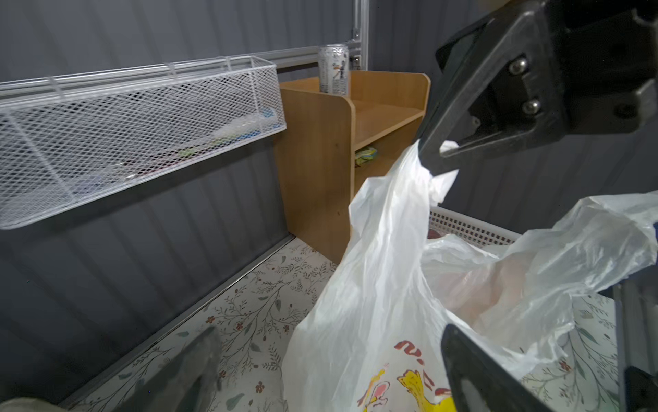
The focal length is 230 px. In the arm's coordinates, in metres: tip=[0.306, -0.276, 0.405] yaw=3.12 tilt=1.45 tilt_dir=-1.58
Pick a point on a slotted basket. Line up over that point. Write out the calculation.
Slotted basket: at (97, 132)
Going straight down, the gripper lands: below the picture
Offset right in the picture ≈ -0.272 m
Offset up in the picture ≈ 0.227 m
Picture right, in the arm's axes = (cos(yaw), sin(yaw)) = (cos(3.12), sin(3.12)) = (-1.000, 0.022)
Picture up, in the arm's axes = (-sin(yaw), cos(yaw)) = (-0.022, -1.000)
Move = offset right × picture right + offset up × picture up = -0.272 × (-1.000, 0.022) + 0.227 × (-0.022, -1.000) = (0.267, -0.233) m
Goal = tip + move = (0.306, -0.276) + (0.267, -0.233) = (0.573, -0.509) m
Length of the move = √(0.267² + (-0.233)²) = 0.354 m
Already lined up (within 0.02 m)? 0.354 ≥ 0.02, so no
